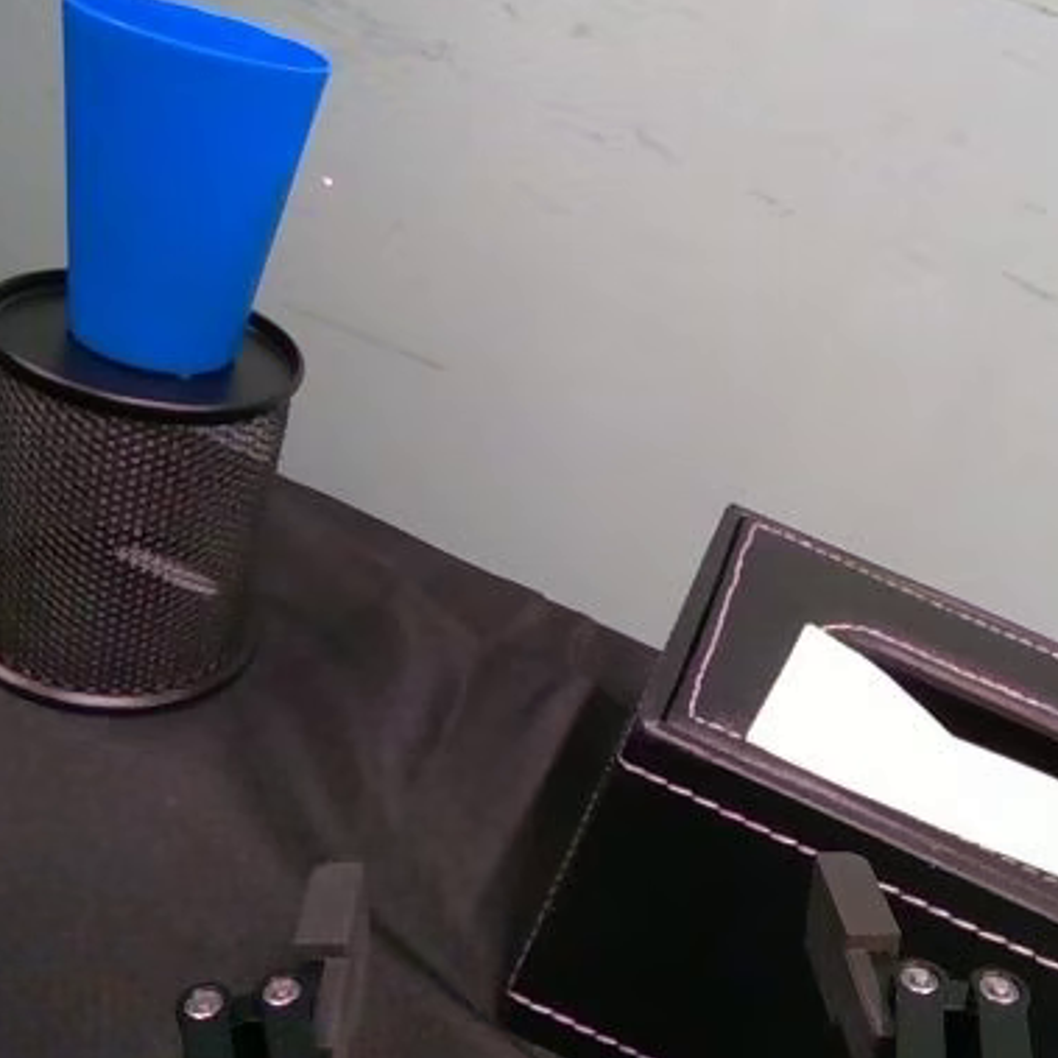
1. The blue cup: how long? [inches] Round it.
4 inches.
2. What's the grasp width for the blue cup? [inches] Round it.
2 inches.
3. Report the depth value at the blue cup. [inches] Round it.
10 inches.
